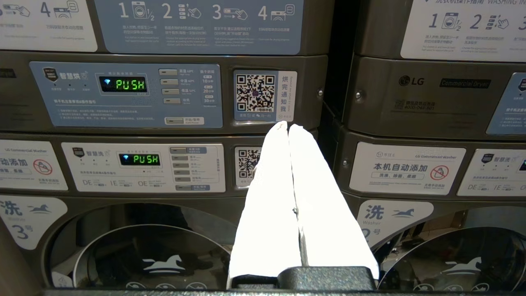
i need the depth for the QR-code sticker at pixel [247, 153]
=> Looks like 490 mm.
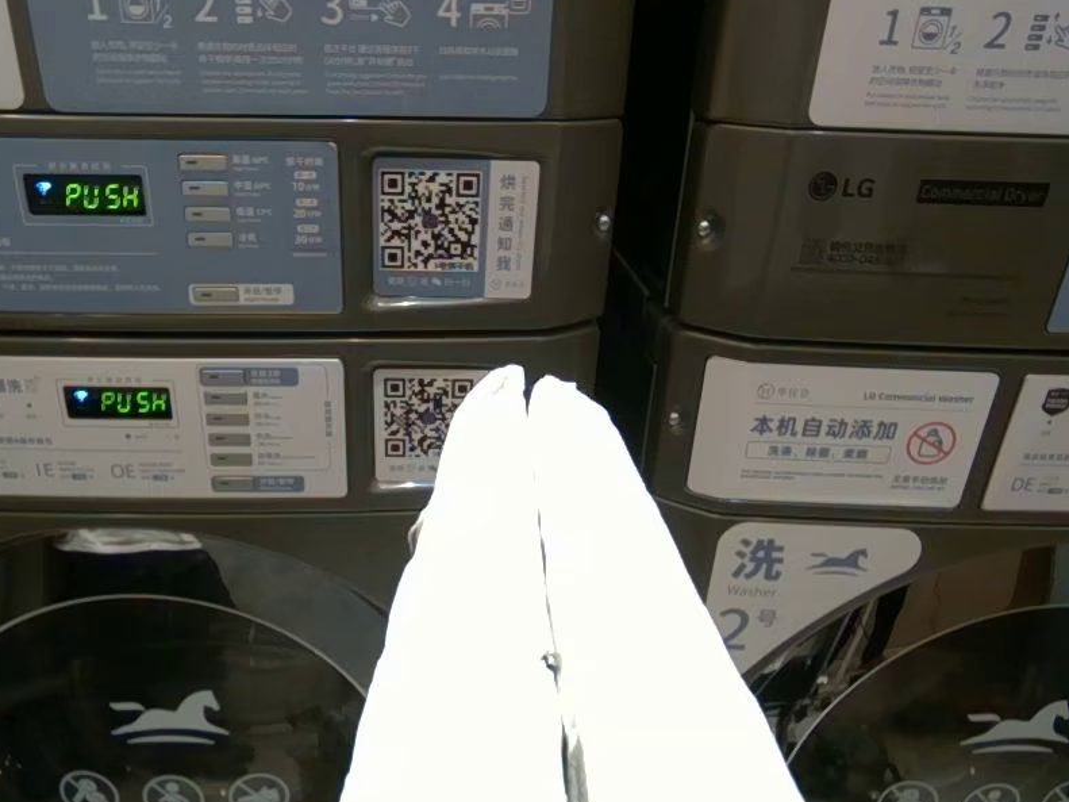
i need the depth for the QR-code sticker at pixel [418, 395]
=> Looks like 601 mm.
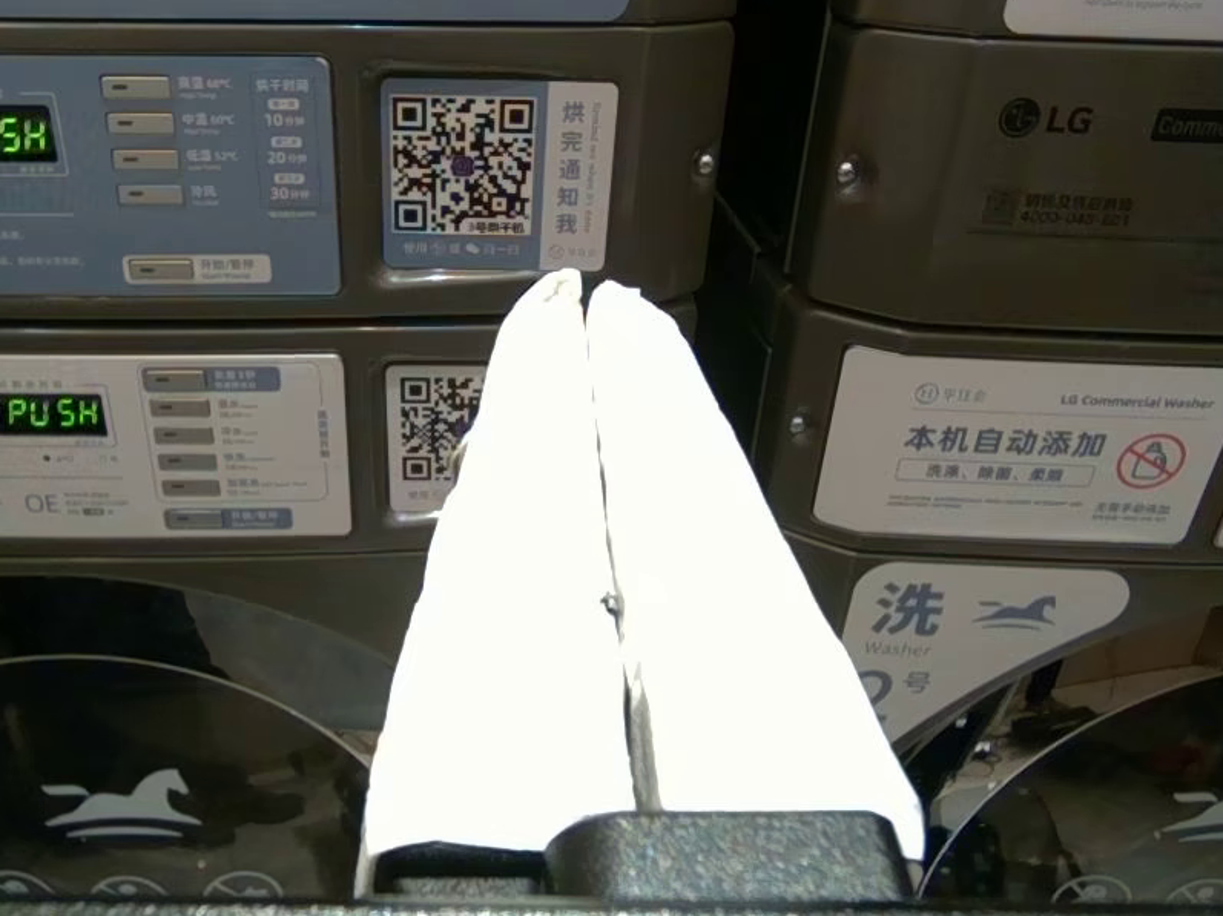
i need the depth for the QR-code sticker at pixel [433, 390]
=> Looks like 490 mm.
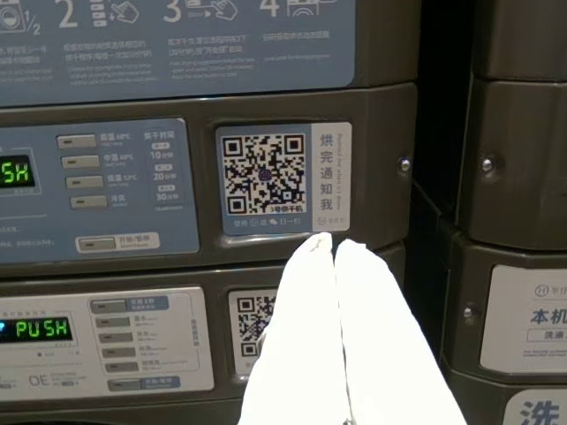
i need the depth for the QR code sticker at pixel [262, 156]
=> Looks like 433 mm.
